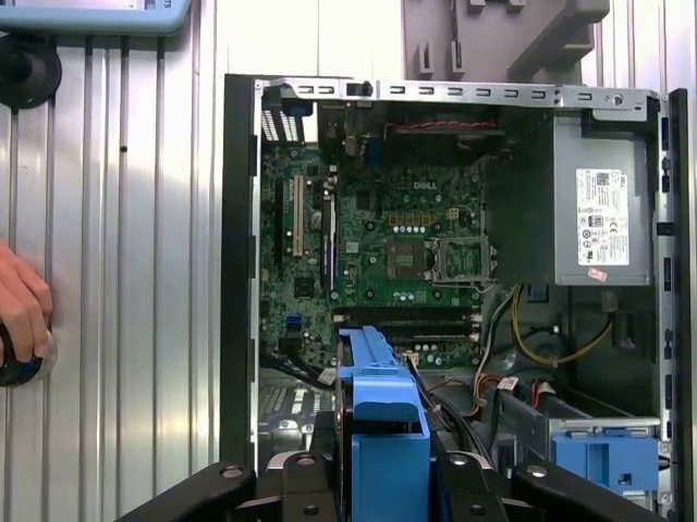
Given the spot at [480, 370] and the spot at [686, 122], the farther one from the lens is the spot at [480, 370].
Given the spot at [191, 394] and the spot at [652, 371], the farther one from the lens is the spot at [191, 394].
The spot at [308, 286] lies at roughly 469 mm from the camera.
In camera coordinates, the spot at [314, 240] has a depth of 472 mm.
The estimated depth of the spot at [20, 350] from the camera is 427 mm.
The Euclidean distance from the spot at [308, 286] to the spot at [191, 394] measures 179 mm.
